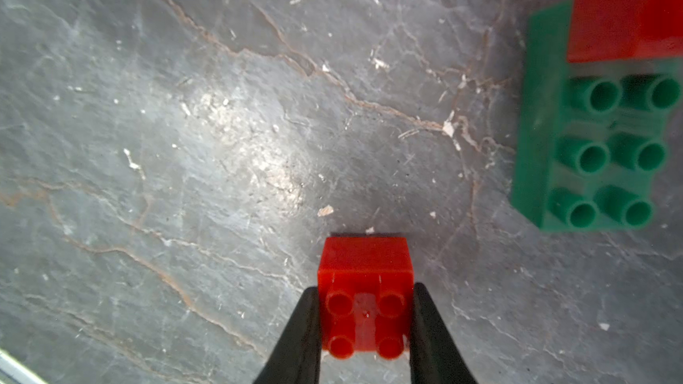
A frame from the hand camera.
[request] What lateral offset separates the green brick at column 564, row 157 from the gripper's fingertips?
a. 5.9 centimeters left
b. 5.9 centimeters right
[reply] b
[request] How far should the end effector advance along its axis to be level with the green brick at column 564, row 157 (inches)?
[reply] 0.3 inches.
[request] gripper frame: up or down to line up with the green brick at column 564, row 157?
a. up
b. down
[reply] a
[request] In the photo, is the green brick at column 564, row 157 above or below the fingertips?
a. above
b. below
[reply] a
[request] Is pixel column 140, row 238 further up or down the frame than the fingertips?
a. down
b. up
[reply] b
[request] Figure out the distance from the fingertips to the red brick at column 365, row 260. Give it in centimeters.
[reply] 1.9 centimeters.
